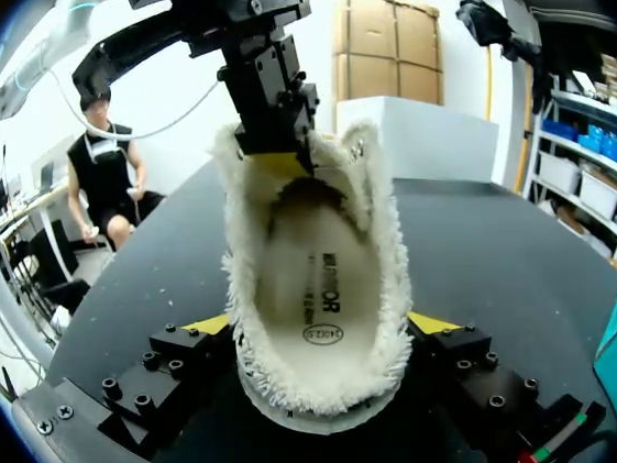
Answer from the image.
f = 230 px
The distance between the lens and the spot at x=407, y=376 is 3 in.
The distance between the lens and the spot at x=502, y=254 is 7 in.
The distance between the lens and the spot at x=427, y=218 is 10 in.
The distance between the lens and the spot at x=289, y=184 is 7 in.
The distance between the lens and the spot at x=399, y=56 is 45 in.
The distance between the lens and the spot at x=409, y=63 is 46 in.
